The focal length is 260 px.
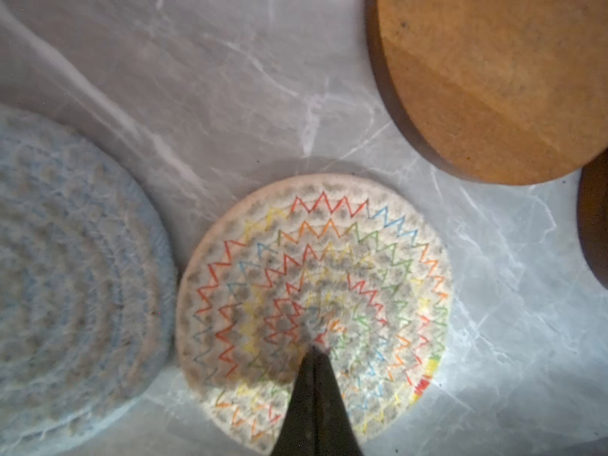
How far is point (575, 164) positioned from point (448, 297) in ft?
0.21

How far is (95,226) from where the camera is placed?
82 millimetres

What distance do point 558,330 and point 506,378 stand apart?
0.105ft

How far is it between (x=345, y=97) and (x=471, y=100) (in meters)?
0.04

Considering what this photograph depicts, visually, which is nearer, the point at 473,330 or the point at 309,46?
the point at 309,46

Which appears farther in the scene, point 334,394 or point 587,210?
point 587,210

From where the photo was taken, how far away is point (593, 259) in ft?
0.35

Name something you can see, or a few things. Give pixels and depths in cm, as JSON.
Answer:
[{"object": "grey woven coaster", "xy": [51, 276], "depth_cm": 8.3}, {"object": "cream coaster", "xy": [315, 276], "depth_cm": 9.2}, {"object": "counter", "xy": [237, 99], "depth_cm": 8.5}]

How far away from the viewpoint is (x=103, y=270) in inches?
3.32

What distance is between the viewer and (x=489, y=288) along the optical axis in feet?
0.35

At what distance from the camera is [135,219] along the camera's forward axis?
3.25 inches

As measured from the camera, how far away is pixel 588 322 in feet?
0.38

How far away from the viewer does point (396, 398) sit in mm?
103

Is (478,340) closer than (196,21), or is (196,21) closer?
(196,21)

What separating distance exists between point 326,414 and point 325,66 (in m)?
0.10

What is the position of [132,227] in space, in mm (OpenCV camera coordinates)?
(-54, 0, 83)

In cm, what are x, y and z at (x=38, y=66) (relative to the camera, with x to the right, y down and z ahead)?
(-7.9, -4.5, 7.9)

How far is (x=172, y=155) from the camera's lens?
3.40 inches
